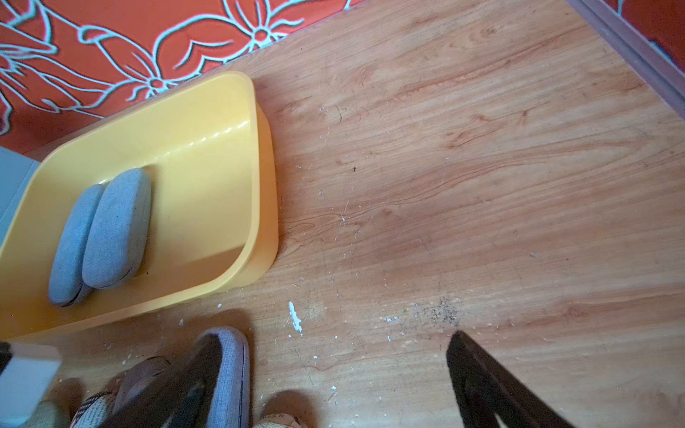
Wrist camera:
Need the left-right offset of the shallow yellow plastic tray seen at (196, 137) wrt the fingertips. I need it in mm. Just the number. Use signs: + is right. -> -213
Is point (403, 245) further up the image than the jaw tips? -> yes
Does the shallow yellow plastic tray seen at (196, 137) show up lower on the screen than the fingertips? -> no
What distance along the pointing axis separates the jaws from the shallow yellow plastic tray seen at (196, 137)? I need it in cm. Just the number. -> 30.3
